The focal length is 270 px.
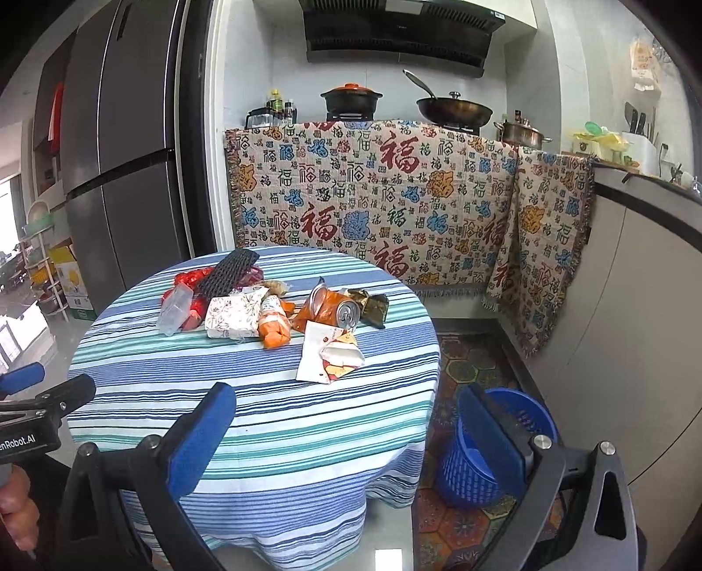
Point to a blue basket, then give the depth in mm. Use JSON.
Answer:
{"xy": [467, 471], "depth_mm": 415}

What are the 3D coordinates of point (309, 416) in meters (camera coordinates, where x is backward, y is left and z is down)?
(-0.264, 0.038, 0.118)

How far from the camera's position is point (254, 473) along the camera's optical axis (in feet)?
0.661

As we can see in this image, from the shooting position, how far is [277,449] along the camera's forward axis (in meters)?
0.226

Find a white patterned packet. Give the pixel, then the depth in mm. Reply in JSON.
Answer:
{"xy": [233, 316], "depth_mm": 349}

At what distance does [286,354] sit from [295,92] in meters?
1.305

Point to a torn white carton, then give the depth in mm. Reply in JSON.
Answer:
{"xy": [329, 358], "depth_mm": 328}

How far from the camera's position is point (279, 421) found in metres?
0.255

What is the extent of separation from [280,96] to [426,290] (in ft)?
3.628

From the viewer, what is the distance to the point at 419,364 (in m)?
0.335

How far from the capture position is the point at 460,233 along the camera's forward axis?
81.1 centimetres

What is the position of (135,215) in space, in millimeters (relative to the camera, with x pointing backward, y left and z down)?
(-745, 793, -330)

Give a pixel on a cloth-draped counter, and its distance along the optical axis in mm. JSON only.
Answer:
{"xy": [395, 206], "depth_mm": 783}

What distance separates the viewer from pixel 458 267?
2.888 feet

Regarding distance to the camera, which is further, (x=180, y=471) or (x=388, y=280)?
(x=388, y=280)

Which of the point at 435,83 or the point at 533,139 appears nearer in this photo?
the point at 533,139

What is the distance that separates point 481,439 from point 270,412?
232 mm

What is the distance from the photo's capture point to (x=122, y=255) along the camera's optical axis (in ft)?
2.742

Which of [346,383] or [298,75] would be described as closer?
[346,383]

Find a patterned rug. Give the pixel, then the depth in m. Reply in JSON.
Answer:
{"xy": [465, 373], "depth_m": 0.891}

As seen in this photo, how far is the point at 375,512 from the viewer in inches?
19.79

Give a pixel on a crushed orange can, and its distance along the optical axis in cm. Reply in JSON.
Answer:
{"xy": [334, 309], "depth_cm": 36.2}

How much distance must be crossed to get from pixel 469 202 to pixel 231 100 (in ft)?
2.809
